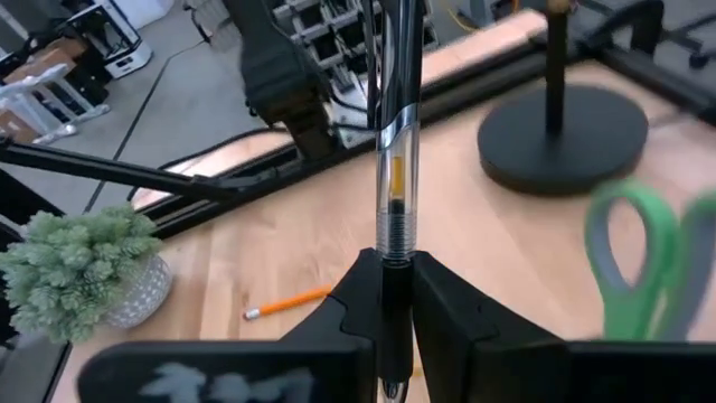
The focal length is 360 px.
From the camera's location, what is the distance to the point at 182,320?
1.326ft

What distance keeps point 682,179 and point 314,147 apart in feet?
1.237

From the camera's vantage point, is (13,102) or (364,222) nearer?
(364,222)

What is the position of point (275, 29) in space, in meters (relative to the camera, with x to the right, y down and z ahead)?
(-0.092, -0.191, 0.395)

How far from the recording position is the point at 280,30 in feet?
1.307

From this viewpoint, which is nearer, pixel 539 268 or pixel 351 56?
pixel 539 268

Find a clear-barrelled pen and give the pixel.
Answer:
(393, 184)

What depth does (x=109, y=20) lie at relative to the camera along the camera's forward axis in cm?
424.3

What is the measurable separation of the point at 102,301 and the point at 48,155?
7.43 inches

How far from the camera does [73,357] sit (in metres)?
0.426

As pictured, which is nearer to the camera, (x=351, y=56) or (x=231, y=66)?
(x=351, y=56)

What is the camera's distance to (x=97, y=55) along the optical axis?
14.063 feet

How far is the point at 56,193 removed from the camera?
293.5 centimetres

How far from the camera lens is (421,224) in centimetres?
37.6

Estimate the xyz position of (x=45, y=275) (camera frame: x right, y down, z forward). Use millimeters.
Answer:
(-299, 68, 341)

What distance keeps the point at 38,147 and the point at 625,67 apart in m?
0.669

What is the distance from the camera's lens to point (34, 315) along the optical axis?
34.2 cm

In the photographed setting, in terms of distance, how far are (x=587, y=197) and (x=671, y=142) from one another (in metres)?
0.098
